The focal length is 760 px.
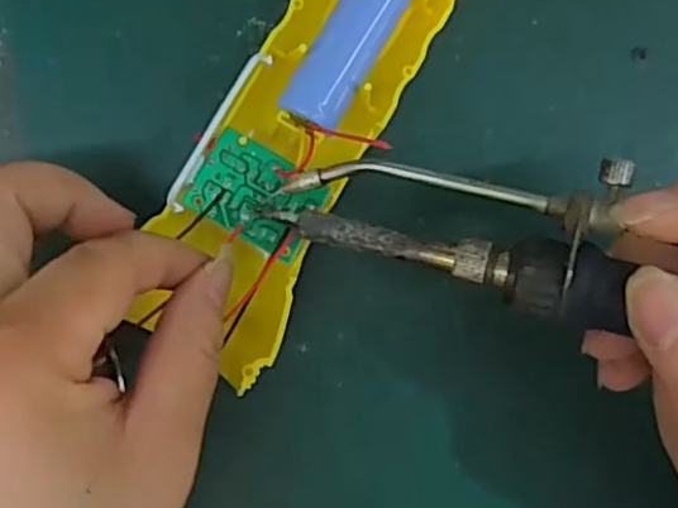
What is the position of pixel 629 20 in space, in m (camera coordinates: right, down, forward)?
(0.096, -0.077, 0.248)

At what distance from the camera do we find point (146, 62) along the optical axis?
0.234 m

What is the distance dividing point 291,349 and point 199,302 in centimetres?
6.1

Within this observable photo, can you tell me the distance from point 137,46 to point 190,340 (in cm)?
10.1

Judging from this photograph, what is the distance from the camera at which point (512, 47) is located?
0.802 ft

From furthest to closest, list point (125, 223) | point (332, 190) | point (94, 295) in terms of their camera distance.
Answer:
1. point (332, 190)
2. point (125, 223)
3. point (94, 295)

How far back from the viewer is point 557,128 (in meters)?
0.246

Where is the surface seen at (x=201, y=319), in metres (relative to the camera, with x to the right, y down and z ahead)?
(-0.034, 0.016, 0.189)

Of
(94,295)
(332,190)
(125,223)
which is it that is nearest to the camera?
(94,295)

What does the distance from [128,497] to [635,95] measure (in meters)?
0.195

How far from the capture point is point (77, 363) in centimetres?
15.7

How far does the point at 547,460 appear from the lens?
0.259m

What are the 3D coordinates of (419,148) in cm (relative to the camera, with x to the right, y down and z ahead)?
(2.6, -3.4, 24.0)

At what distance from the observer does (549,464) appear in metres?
0.259

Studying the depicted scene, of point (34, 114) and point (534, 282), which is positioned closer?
point (534, 282)

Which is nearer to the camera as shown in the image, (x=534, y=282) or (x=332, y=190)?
(x=534, y=282)

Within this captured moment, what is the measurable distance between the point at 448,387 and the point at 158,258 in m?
0.112

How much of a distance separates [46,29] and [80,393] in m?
0.126

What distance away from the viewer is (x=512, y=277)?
18.1 cm

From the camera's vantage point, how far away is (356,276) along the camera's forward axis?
0.802 feet

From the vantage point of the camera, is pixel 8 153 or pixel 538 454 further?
pixel 538 454

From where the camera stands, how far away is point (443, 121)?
0.242 m

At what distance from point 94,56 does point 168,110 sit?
0.028m
